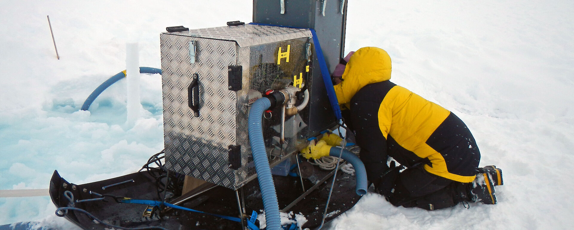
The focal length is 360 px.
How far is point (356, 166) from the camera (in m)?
2.633
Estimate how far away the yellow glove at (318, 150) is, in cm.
279.3
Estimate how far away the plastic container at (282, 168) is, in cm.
293.6
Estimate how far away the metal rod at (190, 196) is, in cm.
254.3
